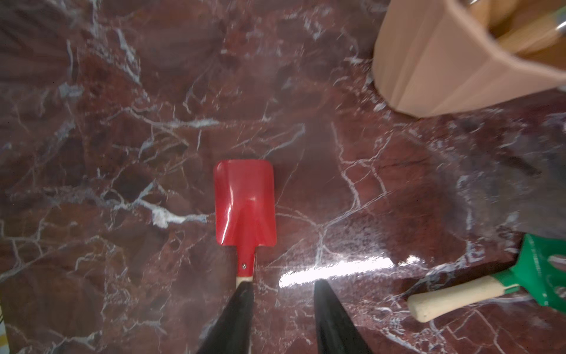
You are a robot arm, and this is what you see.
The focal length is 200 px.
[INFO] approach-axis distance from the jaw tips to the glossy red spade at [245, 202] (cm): 11.7
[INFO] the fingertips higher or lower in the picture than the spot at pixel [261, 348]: higher
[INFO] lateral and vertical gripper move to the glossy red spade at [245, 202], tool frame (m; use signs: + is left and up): +0.040, -0.033
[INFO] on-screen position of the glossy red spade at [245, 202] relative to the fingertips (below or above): above
